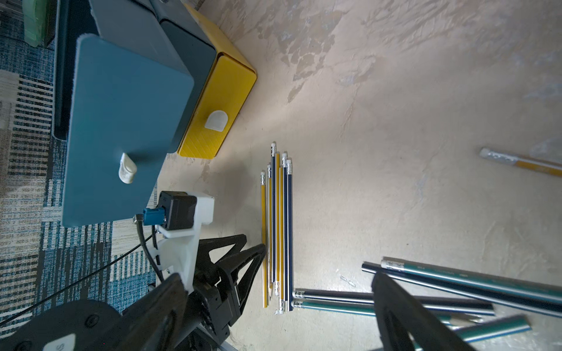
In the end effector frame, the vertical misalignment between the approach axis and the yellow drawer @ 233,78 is 7 cm up.
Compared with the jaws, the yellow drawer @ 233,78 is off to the left.
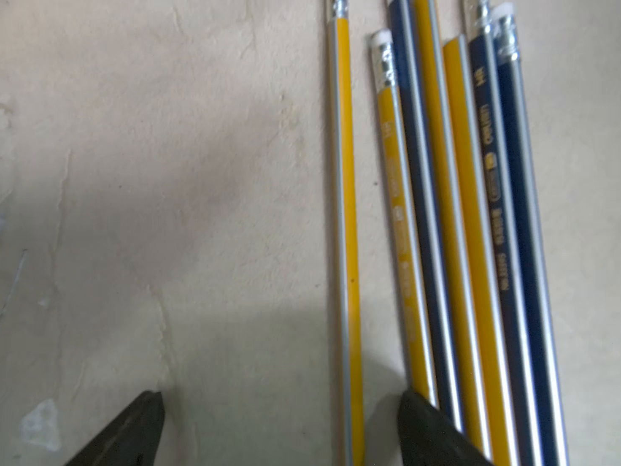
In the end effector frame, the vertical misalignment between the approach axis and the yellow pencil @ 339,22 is 11 cm up.
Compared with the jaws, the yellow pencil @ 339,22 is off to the right.
